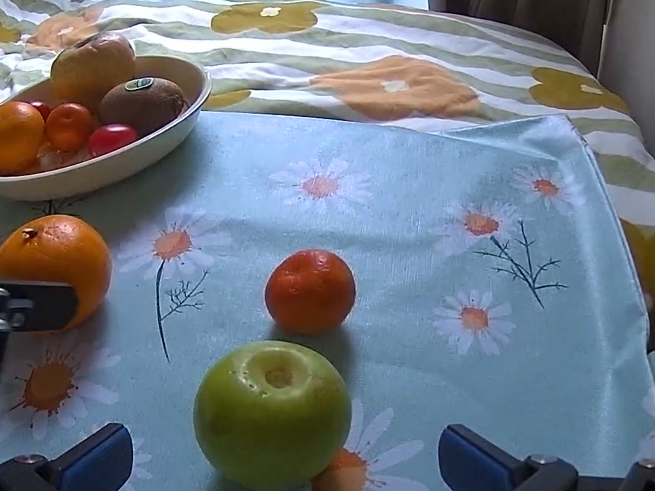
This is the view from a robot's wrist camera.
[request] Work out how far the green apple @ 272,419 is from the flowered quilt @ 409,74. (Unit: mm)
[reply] around 821 millimetres
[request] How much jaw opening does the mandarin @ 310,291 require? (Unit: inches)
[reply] around 1.5 inches
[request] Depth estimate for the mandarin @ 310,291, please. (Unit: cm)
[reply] around 20.4 centimetres
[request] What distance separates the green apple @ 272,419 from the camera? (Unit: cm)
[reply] around 14.6 centimetres
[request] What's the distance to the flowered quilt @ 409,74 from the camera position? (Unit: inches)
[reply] around 31.2 inches
